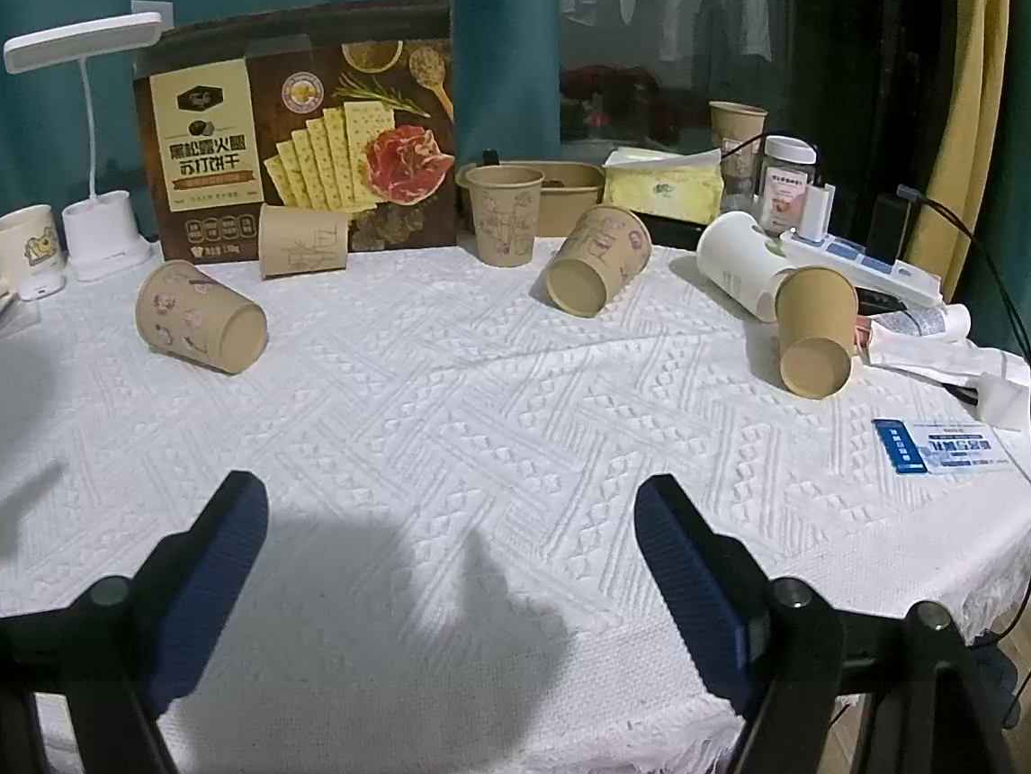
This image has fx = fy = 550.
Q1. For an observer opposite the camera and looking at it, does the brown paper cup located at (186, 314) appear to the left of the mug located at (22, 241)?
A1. Yes

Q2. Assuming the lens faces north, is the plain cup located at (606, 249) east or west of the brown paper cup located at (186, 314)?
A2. East

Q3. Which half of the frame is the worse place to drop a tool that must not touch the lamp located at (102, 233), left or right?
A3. Left

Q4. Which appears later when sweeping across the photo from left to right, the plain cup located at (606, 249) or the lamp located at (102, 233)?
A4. The plain cup

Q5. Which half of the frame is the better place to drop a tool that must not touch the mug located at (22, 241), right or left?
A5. Right

